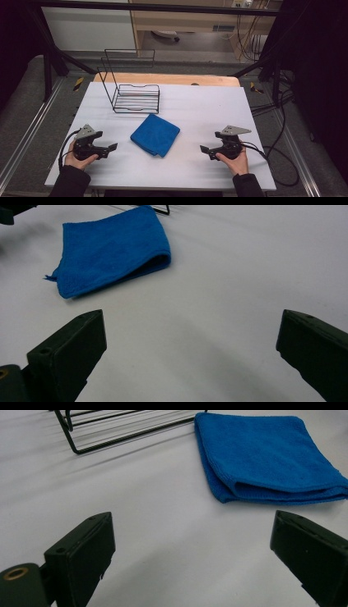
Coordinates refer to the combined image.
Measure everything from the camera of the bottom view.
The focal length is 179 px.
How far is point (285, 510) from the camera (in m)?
0.18
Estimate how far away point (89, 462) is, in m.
0.19
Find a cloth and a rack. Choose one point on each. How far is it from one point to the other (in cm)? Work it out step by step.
Cloth: at (267, 455), depth: about 21.3 cm
Rack: at (123, 430), depth: about 23.3 cm
Gap across the image: about 18.3 cm
Depth gap = 23.3 - 21.3 = 2.0 cm
Distance = sqrt(gap across the image^2 + depth gap^2) = sqrt(18.3^2 + 2.0^2) = 18.4 cm
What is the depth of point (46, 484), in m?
0.17
